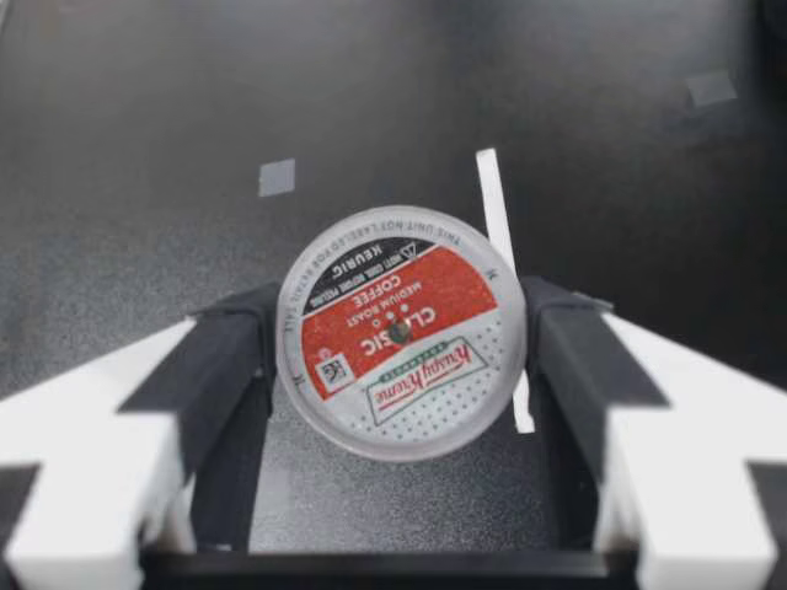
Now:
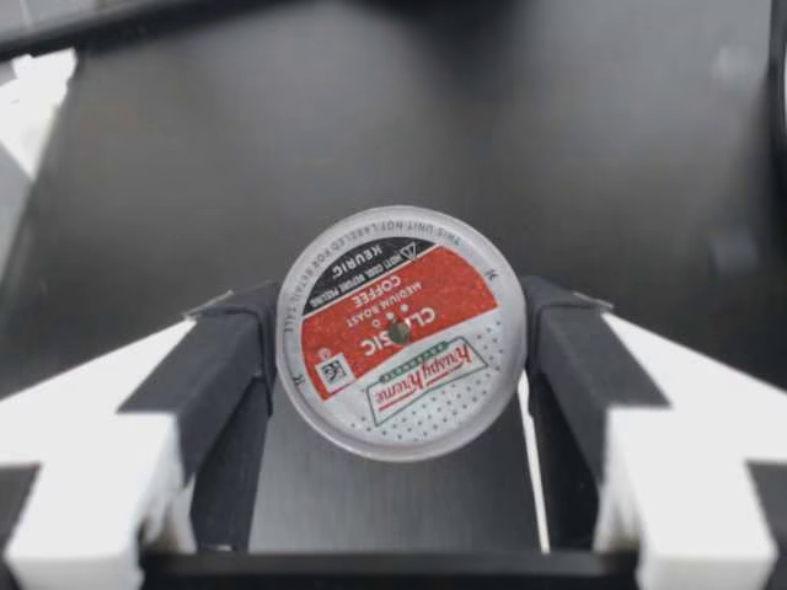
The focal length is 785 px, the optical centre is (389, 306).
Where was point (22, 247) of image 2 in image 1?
out of view
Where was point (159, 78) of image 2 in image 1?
out of view
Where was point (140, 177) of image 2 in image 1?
[94, 37]
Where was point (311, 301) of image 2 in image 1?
moved
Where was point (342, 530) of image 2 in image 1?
hidden
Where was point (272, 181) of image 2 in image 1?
[233, 36]
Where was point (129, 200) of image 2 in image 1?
[83, 61]
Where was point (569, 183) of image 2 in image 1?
[543, 28]
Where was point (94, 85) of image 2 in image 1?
out of view
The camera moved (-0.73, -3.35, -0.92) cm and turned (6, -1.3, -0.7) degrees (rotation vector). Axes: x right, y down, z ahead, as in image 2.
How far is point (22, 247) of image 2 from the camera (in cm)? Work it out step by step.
In image 1: out of view, so can't triangulate
Depth ≈ 51.9 cm
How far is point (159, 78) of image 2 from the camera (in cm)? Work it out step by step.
In image 1: out of view, so can't triangulate
Depth ≈ 60.1 cm
